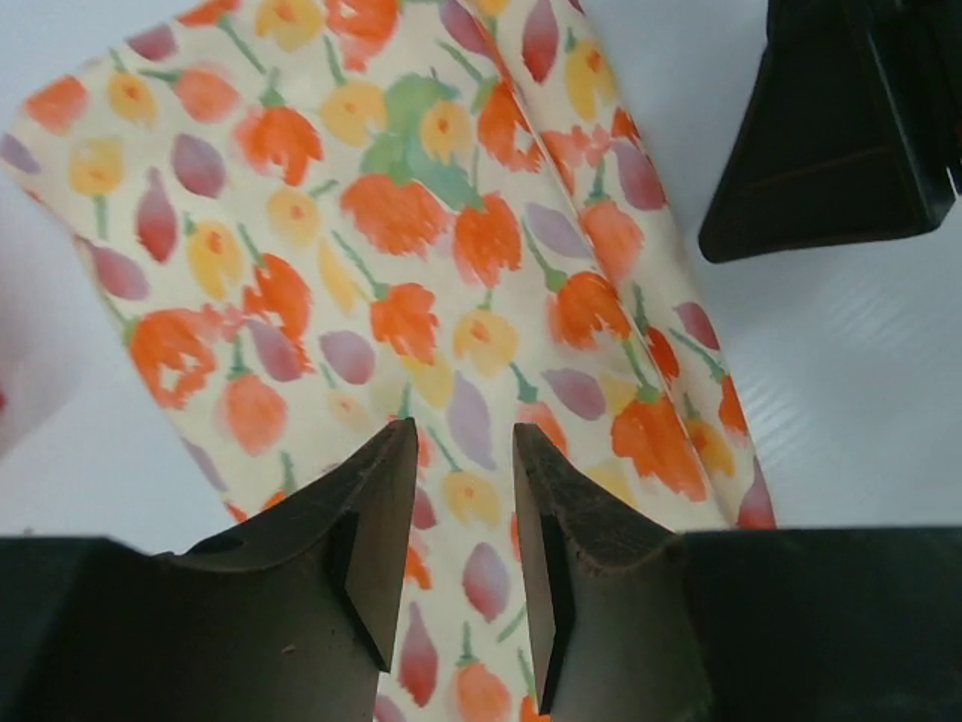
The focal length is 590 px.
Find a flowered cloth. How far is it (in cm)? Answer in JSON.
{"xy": [352, 214], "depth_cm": 25.8}
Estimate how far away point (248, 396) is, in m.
0.262
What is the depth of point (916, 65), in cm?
14.3
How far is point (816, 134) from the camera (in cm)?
16.9
